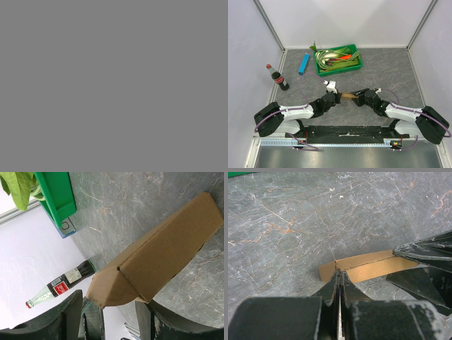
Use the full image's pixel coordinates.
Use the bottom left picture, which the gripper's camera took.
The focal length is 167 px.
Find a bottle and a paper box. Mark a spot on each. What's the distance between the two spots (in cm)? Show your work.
Bottle: pixel (60, 286), depth ≈ 61.5 cm
Paper box: pixel (158, 257), depth ≈ 10.7 cm
Gap in the image plane ≈ 22.5 cm
Depth gap = 61.5 - 10.7 = 50.8 cm
Straight-line distance = sqrt(gap in the image plane^2 + depth gap^2) = sqrt(22.5^2 + 50.8^2) = 55.6 cm
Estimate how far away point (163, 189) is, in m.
0.145
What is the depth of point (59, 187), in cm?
32.4
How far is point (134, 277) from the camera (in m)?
0.102
